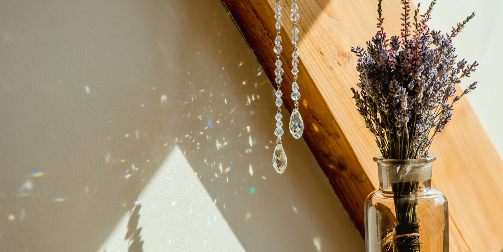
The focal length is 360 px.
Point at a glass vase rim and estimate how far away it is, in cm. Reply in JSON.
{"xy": [405, 161], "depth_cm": 41.0}
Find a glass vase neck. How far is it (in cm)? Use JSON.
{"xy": [404, 171], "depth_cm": 41.4}
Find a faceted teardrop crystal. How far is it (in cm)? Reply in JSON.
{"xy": [296, 124], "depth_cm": 44.1}
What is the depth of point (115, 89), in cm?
45.3
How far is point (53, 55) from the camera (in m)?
0.420
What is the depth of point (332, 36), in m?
0.493
